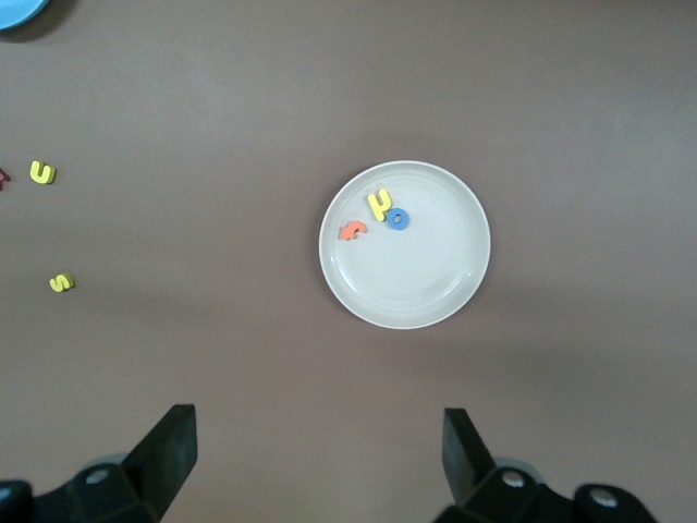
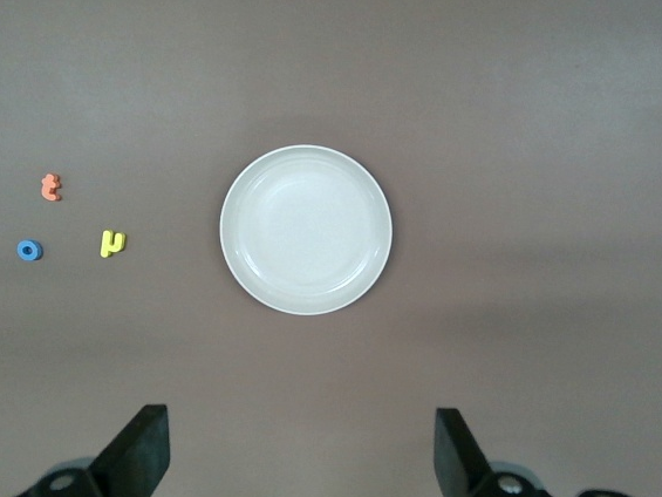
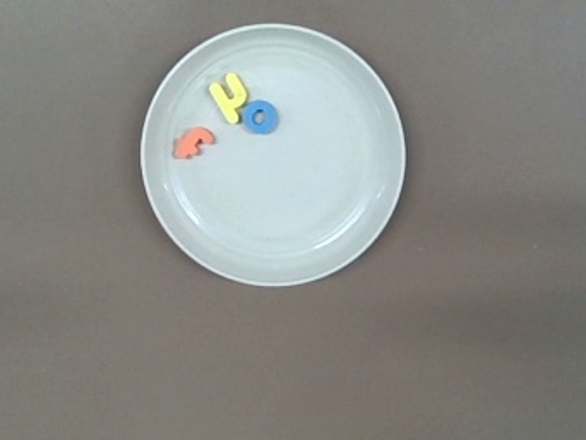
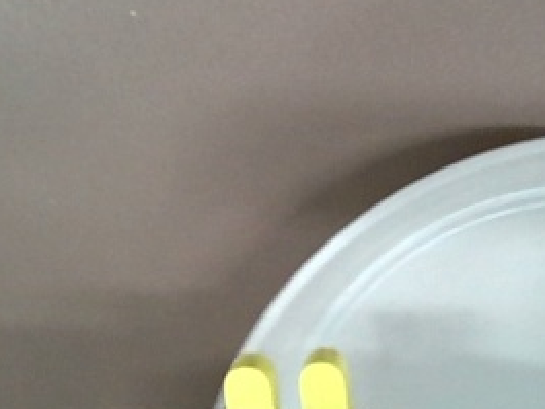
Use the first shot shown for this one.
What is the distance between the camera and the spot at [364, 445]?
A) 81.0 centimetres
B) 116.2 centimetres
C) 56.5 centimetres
C) 56.5 centimetres

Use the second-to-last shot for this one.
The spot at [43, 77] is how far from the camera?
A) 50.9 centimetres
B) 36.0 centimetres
A) 50.9 centimetres

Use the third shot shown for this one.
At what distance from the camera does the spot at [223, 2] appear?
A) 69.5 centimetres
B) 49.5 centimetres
B) 49.5 centimetres

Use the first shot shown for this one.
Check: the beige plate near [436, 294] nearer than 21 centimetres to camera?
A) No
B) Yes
A) No

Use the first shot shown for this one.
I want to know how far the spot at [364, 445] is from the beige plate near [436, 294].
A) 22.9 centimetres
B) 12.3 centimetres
A) 22.9 centimetres

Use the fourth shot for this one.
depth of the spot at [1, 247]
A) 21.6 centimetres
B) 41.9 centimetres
A) 21.6 centimetres

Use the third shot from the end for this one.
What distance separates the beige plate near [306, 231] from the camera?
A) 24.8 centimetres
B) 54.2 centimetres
B) 54.2 centimetres

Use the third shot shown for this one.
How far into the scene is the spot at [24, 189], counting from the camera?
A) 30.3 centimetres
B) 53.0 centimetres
B) 53.0 centimetres

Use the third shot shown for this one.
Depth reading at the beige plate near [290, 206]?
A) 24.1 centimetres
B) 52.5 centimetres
B) 52.5 centimetres

